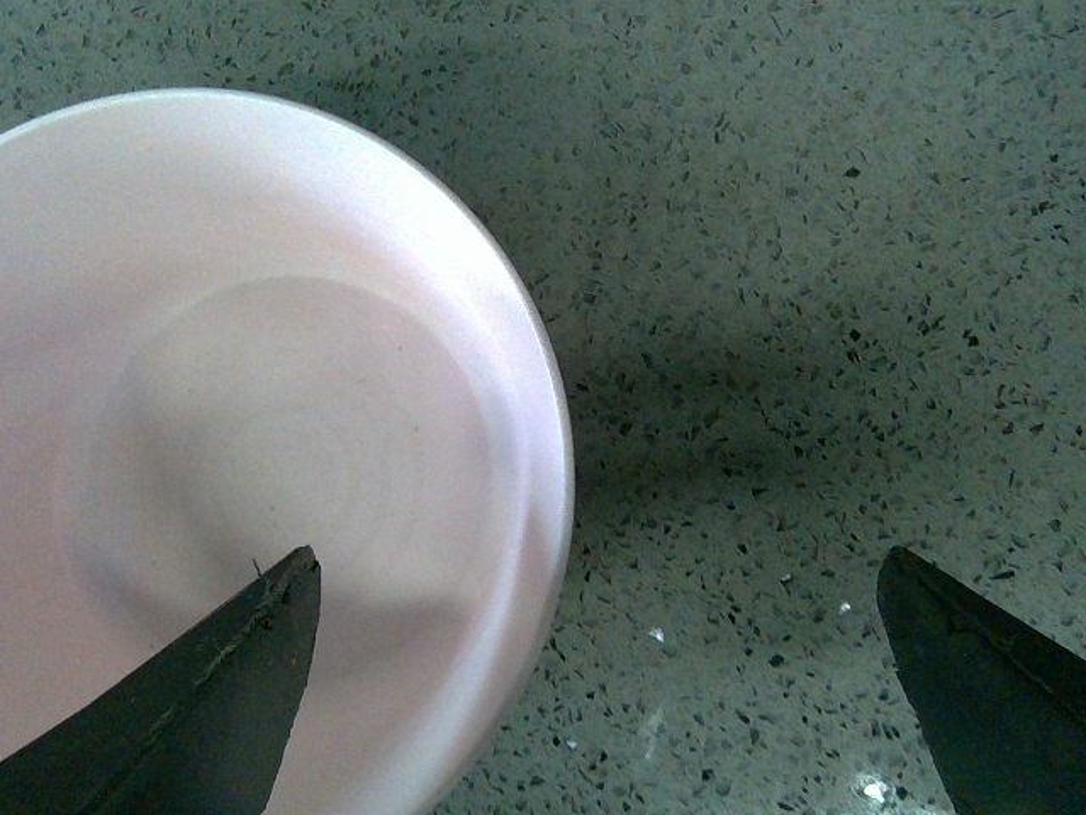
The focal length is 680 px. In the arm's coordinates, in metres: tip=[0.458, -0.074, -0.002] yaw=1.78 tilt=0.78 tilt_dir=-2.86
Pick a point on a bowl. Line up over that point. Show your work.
Bowl: at (255, 425)
Going straight down, the gripper lands at: (593, 573)
Error right in the picture ≈ -0.069 m
Error up in the picture ≈ 0.028 m
Picture right, in the arm's axes = (cos(yaw), sin(yaw)) = (cos(1.78), sin(1.78)) = (-0.208, 0.978)
Picture up, in the arm's axes = (-sin(yaw), cos(yaw)) = (-0.978, -0.208)
Move = error right * picture right + error up * picture up = -0.069 * (-0.208, 0.978) + 0.028 * (-0.978, -0.208) = (-0.013, -0.073) m
New position = tip + move = (0.458, -0.074) + (-0.013, -0.073) = (0.445, -0.147) m
Distance to move = sqrt((-0.013)^2 + (-0.073)^2) = 0.074 m
Already lined up (within 0.02 m)? 0.074 >= 0.02, so no
